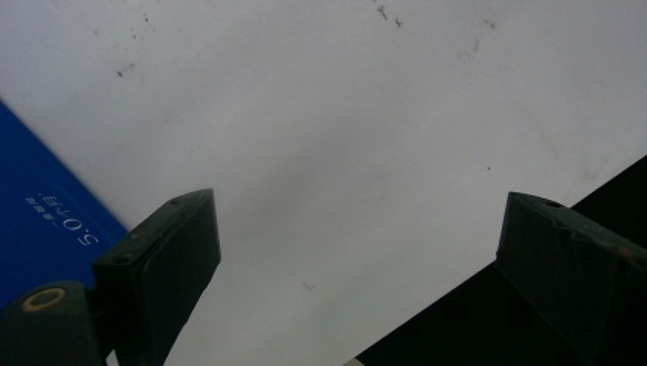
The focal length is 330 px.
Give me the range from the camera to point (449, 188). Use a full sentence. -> Point (449, 188) has a depth from the camera of 19.9 cm.
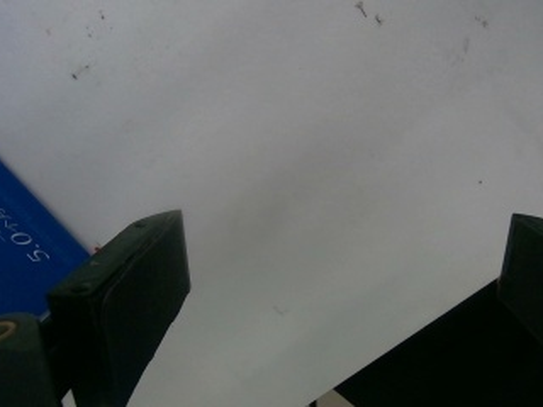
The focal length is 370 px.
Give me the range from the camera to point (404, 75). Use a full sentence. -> Point (404, 75) has a depth from the camera of 18.0 cm.
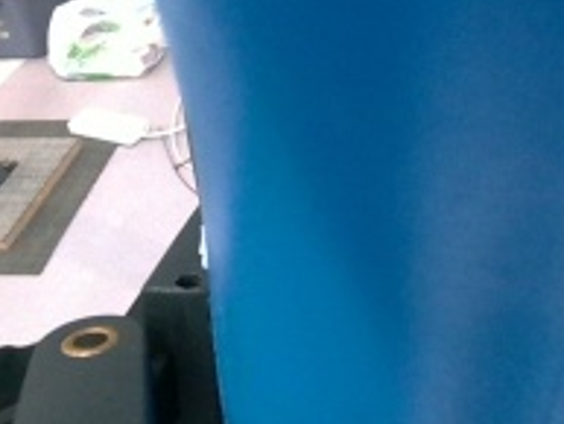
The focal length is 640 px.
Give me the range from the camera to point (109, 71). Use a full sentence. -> Point (109, 71) has a depth from the camera of 214.5 cm.
